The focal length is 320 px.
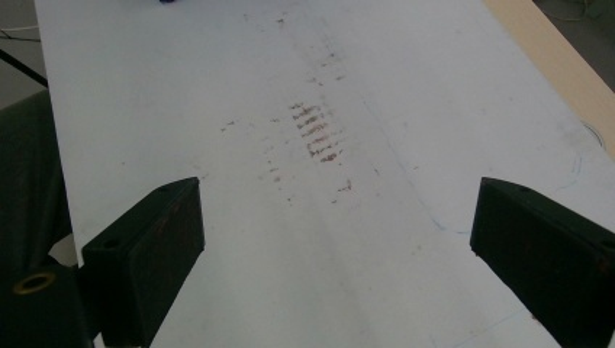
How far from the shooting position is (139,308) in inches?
2.55

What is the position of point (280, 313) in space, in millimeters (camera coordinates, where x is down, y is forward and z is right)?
(116, 260, -22)

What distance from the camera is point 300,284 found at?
0.879ft

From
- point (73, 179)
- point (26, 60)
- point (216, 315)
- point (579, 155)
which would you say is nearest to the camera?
point (216, 315)

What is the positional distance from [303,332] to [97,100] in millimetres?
305

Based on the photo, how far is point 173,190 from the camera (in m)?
0.09

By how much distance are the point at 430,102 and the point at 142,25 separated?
335 millimetres

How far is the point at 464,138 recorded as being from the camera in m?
0.32

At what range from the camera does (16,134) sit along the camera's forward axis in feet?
1.28

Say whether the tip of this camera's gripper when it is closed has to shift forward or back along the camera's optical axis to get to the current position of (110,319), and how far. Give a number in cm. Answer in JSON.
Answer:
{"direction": "back", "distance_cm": 4.8}

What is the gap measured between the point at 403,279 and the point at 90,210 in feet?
0.94

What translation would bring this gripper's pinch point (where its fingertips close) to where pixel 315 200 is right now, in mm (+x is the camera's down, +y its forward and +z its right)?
(19, 181, -1)

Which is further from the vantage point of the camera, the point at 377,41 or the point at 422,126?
the point at 377,41

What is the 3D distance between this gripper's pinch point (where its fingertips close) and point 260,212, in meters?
0.19

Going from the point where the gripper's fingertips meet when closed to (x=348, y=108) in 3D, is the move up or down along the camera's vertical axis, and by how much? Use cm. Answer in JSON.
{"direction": "up", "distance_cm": 7.5}

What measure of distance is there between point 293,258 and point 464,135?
8.40 inches

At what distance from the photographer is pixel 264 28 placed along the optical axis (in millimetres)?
364

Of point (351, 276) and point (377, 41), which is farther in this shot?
point (377, 41)

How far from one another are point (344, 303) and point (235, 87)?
0.779 ft

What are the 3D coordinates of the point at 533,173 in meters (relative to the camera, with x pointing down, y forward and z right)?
(0.000, 0.311, 0.225)

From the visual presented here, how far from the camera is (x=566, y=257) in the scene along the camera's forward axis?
0.222 feet

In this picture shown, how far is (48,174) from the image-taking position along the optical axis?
412 millimetres

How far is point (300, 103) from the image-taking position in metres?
0.33

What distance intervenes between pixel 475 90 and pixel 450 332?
24.7cm

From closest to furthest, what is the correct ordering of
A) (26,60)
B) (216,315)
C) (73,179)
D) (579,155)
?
(216,315) < (73,179) < (579,155) < (26,60)

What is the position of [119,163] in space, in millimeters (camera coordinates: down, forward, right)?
(-10, 301, -180)

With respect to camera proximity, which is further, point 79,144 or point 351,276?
point 79,144
